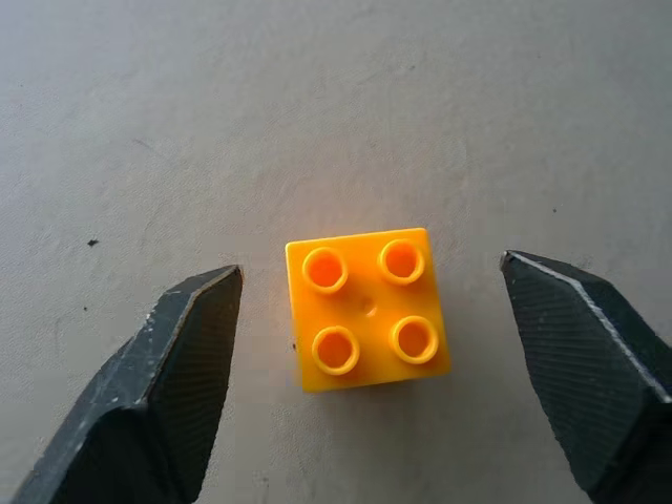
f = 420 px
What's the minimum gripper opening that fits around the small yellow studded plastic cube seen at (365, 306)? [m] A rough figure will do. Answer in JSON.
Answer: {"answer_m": 0.03}
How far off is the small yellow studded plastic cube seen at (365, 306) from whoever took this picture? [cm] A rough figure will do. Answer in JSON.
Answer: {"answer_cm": 9}
